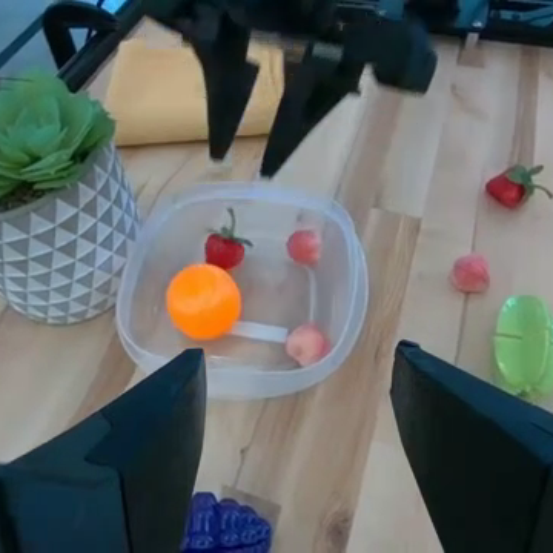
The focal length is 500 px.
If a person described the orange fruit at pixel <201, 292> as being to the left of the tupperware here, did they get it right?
Yes.
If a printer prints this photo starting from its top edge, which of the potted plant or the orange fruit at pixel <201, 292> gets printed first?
The potted plant.
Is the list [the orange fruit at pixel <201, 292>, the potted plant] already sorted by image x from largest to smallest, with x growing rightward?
Yes.
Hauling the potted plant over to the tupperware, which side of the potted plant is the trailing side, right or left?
Left.
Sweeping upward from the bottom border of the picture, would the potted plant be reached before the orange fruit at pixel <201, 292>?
No.
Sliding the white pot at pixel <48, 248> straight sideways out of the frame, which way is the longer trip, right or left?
Right.
